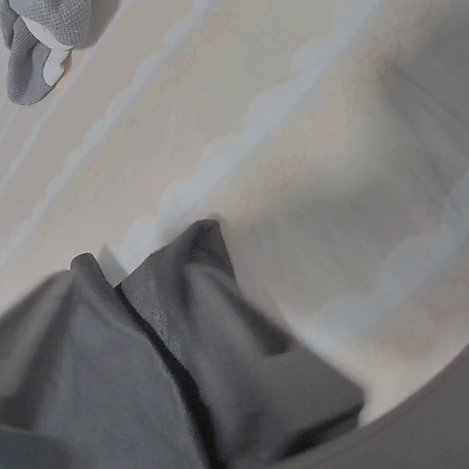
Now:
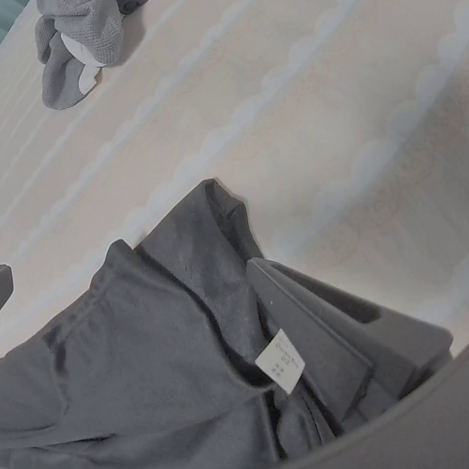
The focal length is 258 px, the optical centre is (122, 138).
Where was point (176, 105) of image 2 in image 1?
[160, 99]
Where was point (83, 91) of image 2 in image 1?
[50, 82]
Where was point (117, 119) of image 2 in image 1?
[86, 118]
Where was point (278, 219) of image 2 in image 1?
[319, 296]
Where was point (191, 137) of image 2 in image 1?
[183, 150]
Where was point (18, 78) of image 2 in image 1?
out of view
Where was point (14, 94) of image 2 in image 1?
out of view
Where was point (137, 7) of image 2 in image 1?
out of view
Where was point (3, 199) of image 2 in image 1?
out of view
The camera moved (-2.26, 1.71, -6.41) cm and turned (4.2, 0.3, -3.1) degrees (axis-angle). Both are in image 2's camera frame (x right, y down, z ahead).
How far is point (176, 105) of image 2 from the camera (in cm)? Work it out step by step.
Same point in image 1: (160, 99)
Lens distortion: small
Without the rotation = (160, 99) rotated by (-4.2, -0.3, 3.1) degrees = (160, 120)
Shift in x = 160 - 176 = -16 px
Pixels from centre = 160 - 122 = 38 px
Depth = (focal length · move right - pixels from centre · move ahead) / shift = (258 · (-2.26) - 38 · (-6.41)) / (-16) = (-583.08 - (-243.58)) / (-16) = -339.5 / (-16) = 21.2 cm
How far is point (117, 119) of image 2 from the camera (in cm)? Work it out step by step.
Same point in image 1: (86, 118)
Lens distortion: small
Without the rotation = (86, 118) rotated by (-4.2, -0.3, 3.1) degrees = (85, 135)
Shift in x = 85 - 117 = -32 px
Pixels from centre = 85 - 122 = -37 px
Depth = (focal length · move right - pixels from centre · move ahead) / shift = (258 · (-2.26) - (-37) · (-6.41)) / (-32) = (-583.08 - 237.17) / (-32) = -820.25 / (-32) = 25.6 cm
